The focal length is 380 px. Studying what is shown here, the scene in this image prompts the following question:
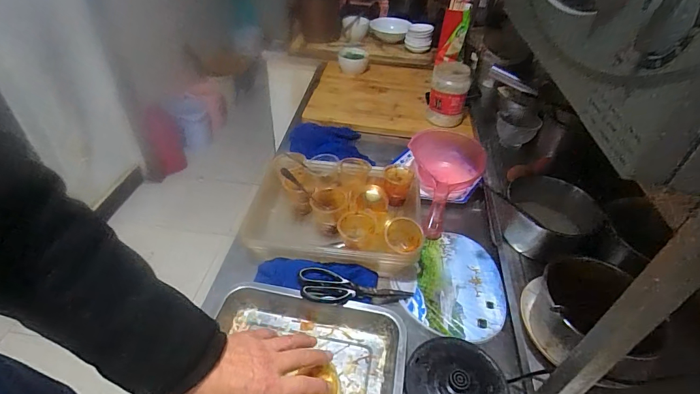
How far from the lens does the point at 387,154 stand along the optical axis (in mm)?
1038

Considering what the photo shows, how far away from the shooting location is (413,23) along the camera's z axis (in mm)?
1436

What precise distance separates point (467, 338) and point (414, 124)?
61.6cm

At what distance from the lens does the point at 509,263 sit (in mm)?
702

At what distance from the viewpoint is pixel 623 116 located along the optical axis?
0.289 m

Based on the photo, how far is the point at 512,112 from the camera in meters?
0.966

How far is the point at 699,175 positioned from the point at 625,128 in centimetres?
5.7

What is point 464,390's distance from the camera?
53.2 cm

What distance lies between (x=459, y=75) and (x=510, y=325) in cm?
63.8

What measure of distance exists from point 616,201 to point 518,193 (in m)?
0.166

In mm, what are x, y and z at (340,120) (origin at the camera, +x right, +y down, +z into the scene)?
(-27, -217, 1078)

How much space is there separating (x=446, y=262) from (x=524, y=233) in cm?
14.8

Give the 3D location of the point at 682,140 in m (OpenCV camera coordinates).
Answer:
(0.224, -0.038, 0.257)

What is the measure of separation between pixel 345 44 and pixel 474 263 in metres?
1.087

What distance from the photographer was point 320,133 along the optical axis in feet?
3.377

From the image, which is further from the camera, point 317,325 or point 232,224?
point 232,224

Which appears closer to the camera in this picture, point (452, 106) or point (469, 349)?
point (469, 349)

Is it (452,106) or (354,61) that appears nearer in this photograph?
(452,106)

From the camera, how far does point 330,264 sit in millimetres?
671

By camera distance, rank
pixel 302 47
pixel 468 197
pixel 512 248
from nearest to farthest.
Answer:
pixel 512 248 → pixel 468 197 → pixel 302 47

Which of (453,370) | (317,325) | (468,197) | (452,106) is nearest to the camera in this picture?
(453,370)

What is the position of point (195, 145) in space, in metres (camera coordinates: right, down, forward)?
(-0.915, -0.304, 2.262)

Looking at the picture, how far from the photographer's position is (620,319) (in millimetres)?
358
